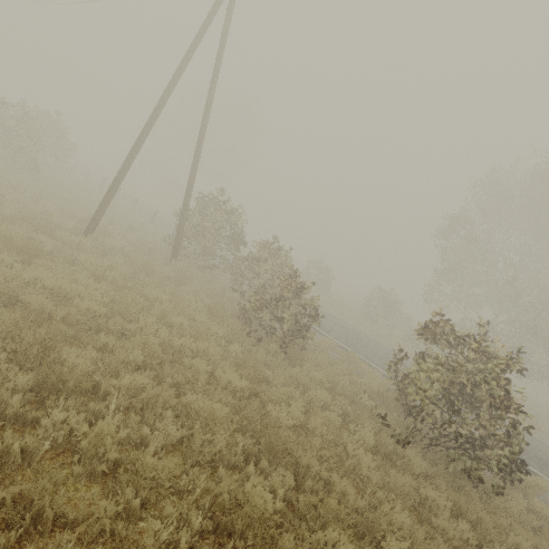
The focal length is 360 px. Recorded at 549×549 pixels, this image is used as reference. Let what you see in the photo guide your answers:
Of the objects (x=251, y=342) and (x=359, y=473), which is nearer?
(x=359, y=473)

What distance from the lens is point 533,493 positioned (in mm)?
8448

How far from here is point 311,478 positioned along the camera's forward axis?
540cm

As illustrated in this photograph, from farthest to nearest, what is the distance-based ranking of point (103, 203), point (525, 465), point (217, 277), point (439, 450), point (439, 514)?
1. point (217, 277)
2. point (103, 203)
3. point (439, 450)
4. point (525, 465)
5. point (439, 514)

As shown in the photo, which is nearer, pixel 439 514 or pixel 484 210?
pixel 439 514

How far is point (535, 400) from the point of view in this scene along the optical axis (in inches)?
1238

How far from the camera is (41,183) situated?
1860cm

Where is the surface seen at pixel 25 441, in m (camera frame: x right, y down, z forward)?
(-2.63, 1.79, 3.85)

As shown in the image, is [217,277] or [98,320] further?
[217,277]

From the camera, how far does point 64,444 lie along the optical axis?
166 inches

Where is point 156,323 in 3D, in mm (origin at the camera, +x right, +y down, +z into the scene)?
(-2640, 1142, 8263)

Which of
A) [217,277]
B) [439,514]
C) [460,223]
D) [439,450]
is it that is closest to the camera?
[439,514]

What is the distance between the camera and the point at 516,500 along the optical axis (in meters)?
6.82

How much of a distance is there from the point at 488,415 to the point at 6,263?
10.8 meters

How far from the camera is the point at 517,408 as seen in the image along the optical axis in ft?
20.9

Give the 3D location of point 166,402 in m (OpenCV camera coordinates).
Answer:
(-1.77, 2.15, 5.92)

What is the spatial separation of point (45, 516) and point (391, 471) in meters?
5.54

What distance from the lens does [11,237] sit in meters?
9.97

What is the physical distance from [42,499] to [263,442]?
3149mm
